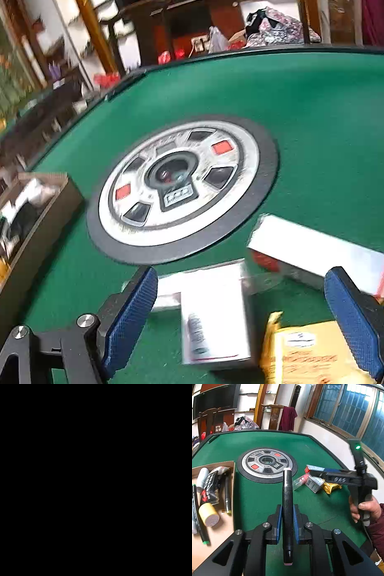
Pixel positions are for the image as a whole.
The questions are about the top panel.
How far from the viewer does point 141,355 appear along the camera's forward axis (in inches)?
5.93

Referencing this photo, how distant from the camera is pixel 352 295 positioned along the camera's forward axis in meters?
0.075

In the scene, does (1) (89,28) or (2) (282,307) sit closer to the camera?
(2) (282,307)

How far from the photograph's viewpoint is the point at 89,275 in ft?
0.723

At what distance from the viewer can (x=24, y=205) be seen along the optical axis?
27.4 centimetres

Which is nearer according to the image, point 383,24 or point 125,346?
point 125,346

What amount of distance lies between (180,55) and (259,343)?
2.360 meters

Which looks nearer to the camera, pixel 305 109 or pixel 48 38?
pixel 305 109

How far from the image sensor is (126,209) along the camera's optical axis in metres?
0.263

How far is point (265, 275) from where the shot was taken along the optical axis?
0.161m

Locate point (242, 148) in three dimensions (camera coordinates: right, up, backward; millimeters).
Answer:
(53, 47, -267)

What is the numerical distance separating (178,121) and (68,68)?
3394mm

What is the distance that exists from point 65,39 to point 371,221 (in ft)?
12.010

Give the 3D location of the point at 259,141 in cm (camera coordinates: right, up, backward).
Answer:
(7.2, 5.5, -26.6)

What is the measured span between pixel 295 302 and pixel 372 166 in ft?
0.474

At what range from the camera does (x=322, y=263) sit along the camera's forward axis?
12.4 centimetres

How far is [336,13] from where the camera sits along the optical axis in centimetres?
75.6

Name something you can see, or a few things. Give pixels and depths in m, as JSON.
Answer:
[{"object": "long silver box", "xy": [323, 259], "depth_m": 0.126}, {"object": "white box", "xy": [213, 322], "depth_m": 0.120}, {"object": "yellow packet", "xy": [310, 366], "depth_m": 0.091}]
